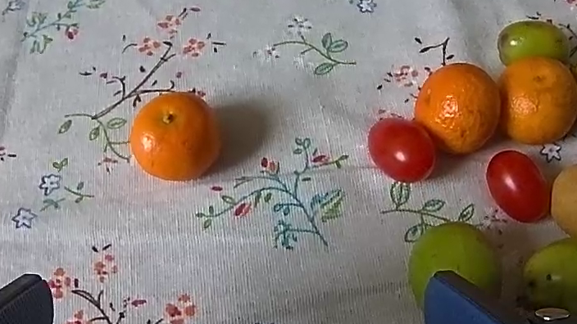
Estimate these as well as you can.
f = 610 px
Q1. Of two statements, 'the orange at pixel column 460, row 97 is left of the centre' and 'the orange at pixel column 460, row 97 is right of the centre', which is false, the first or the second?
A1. the first

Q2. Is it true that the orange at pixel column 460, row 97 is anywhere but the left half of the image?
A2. yes

